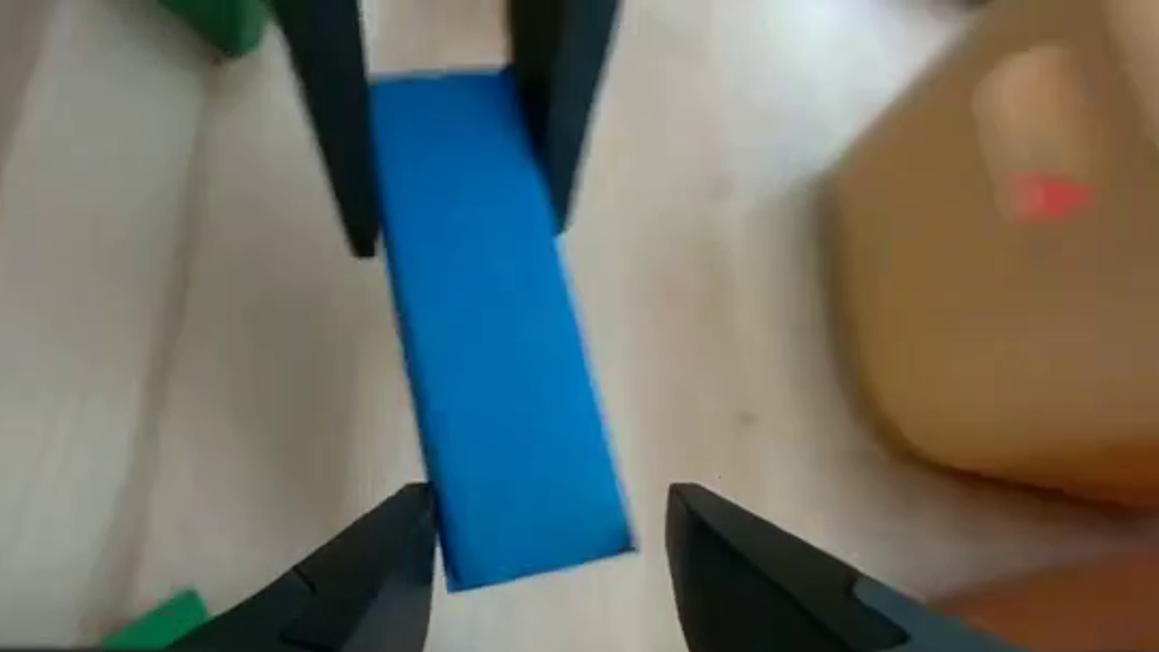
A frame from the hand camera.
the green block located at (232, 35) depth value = 8.1 inches
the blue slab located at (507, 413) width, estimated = 1.1 inches
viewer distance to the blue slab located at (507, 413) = 4.3 inches
